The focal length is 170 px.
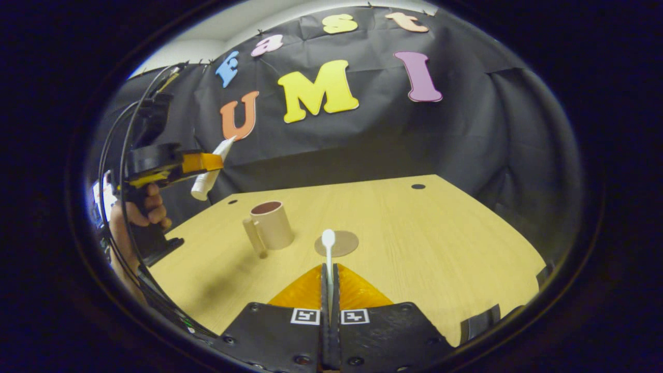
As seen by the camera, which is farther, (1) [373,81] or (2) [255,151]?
(2) [255,151]

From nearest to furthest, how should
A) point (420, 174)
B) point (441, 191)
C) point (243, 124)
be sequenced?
point (441, 191) → point (420, 174) → point (243, 124)

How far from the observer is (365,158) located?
2.205 ft

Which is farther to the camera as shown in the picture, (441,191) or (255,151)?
(255,151)

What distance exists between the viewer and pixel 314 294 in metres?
0.088

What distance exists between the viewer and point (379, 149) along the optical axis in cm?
64.3

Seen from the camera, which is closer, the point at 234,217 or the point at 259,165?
the point at 234,217

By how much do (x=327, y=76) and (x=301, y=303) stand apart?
836 millimetres

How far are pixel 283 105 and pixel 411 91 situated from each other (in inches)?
22.91

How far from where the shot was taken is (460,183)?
0.581 m

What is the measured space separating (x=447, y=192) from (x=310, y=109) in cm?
67.0

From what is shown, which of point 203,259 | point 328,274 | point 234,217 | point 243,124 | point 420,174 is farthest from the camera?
point 243,124

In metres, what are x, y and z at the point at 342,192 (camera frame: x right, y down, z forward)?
(0.037, 0.004, 0.629)

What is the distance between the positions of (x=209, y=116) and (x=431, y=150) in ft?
4.563

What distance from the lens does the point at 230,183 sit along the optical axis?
850mm

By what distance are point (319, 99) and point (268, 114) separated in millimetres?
277

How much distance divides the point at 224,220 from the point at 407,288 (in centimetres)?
62.5

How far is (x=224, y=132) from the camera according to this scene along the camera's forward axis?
2.679ft

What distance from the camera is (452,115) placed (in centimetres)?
47.9

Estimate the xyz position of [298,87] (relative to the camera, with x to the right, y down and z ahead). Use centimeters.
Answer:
(-16.3, -56.0, 63.3)

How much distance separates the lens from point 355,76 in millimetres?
548

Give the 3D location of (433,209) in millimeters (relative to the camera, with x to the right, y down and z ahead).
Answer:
(267, 54, 382)

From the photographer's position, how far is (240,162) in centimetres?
79.7
